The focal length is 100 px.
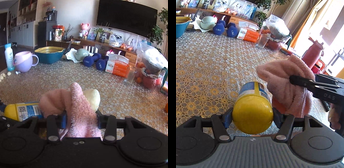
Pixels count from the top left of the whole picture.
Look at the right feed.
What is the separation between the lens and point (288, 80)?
19.2 centimetres

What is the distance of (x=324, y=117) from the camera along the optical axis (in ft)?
1.205

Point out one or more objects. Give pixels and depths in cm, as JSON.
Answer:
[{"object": "yellow container", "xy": [252, 111], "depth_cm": 11.1}, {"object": "round table", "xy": [195, 67], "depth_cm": 22.5}, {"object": "fluffy pink cloth", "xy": [286, 84], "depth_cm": 18.8}]

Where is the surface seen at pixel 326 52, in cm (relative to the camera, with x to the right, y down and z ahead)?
(179.5, -84.4, 202.3)

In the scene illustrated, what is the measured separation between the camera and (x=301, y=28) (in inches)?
54.06

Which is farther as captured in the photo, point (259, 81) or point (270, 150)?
point (259, 81)

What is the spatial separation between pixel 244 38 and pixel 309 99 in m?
0.484

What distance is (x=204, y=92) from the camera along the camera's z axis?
0.192 meters

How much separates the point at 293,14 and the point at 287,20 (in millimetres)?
195

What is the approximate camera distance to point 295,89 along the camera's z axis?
0.185 meters

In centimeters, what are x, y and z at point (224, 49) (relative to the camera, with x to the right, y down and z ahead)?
(-14.5, -14.4, 35.9)

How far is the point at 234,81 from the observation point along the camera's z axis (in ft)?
0.853

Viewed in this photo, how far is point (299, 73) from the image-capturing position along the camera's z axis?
18.9cm

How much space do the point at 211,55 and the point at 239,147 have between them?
12.65 inches

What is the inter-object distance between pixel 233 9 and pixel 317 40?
59.80 inches

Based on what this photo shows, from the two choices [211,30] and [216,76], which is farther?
[211,30]

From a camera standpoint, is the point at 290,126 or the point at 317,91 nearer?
the point at 290,126

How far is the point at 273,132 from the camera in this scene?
208 millimetres
